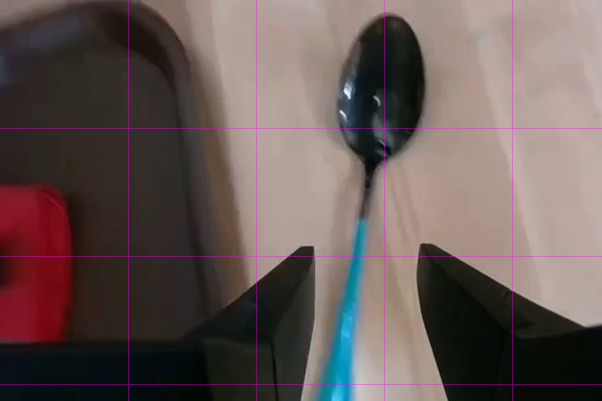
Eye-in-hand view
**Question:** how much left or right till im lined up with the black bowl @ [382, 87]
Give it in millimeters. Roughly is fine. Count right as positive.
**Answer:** +13

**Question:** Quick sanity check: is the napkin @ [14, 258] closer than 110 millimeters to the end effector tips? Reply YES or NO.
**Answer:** NO

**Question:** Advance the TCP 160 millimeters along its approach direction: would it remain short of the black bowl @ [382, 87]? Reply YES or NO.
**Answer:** NO

